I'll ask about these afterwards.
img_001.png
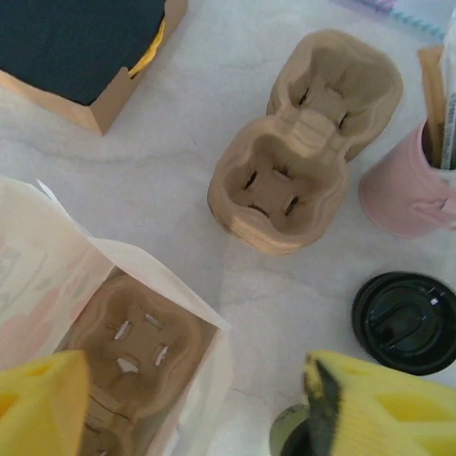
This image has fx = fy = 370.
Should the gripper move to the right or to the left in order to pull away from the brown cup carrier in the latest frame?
right
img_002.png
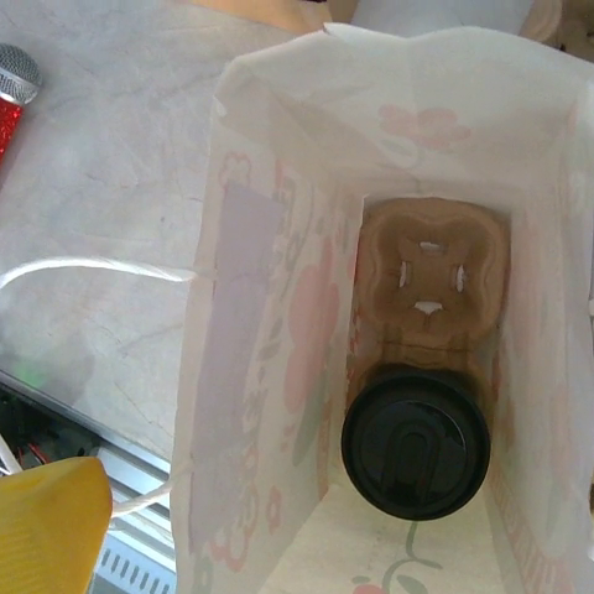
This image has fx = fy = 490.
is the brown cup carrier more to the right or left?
right
